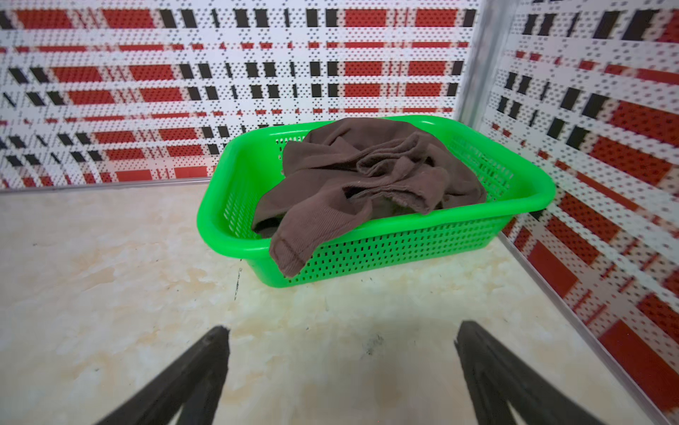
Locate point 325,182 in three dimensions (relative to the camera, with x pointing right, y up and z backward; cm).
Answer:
(-1.8, 3.1, -28.7)

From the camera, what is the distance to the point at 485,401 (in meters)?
0.08

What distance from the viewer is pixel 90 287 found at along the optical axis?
0.913 feet

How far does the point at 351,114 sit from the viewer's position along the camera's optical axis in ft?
1.56

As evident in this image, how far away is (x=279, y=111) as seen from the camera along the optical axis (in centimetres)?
46.6

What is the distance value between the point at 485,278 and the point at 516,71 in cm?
30.7

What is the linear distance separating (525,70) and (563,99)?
0.269 feet

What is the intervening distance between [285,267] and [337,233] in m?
0.04

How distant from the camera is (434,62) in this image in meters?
0.43

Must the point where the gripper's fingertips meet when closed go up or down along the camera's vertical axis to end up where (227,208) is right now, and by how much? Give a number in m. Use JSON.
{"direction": "up", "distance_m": 0.052}

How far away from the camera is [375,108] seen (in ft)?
1.56

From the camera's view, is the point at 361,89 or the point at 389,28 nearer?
the point at 389,28

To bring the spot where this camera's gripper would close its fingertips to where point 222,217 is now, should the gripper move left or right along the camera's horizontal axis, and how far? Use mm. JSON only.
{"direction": "left", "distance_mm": 124}

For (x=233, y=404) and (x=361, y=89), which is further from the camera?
(x=361, y=89)

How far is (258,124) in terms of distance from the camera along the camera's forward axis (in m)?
0.48

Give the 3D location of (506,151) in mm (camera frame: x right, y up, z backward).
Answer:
(221, 72, -316)

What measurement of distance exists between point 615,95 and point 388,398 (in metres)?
0.36

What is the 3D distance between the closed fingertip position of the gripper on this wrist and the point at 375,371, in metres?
0.15

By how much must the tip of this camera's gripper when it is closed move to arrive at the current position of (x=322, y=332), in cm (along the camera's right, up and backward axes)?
(-1.9, -6.4, -14.3)

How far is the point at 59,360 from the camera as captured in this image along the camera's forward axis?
8.60 inches

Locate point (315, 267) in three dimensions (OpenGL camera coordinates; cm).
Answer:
(-2.7, -6.0, -26.3)

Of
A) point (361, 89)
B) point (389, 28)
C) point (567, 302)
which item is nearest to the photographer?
point (567, 302)

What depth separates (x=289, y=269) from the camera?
156mm

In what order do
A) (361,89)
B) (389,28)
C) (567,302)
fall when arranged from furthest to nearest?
(361,89), (389,28), (567,302)

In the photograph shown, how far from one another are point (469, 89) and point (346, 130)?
257 mm

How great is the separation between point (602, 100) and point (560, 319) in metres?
0.23

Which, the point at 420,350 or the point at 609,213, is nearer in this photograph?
the point at 420,350
